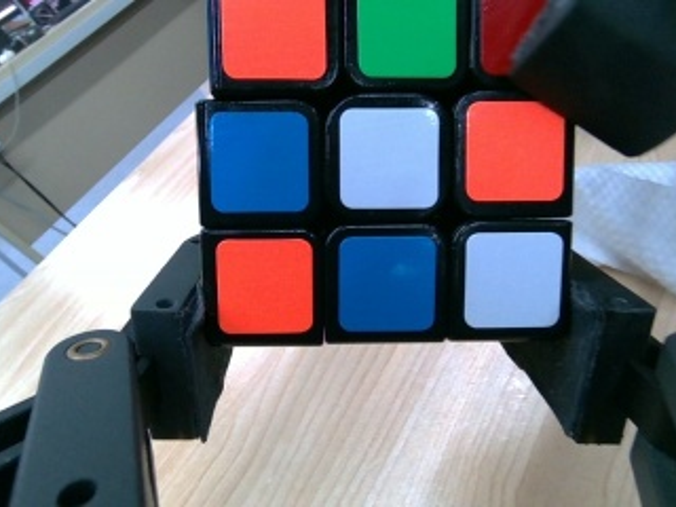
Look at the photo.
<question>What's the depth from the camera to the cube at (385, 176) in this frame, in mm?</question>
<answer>71 millimetres</answer>
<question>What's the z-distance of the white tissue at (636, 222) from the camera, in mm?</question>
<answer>182 millimetres</answer>
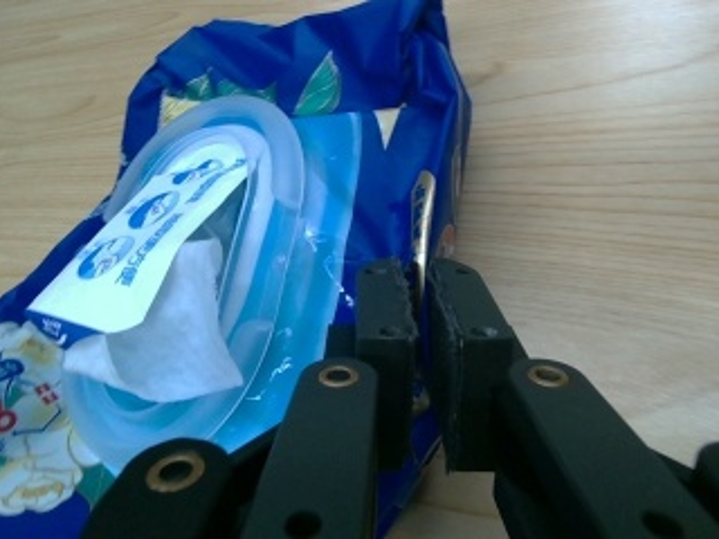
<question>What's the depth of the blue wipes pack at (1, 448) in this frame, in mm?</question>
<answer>123 millimetres</answer>
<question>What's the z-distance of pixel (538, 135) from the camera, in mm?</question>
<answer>154 millimetres</answer>
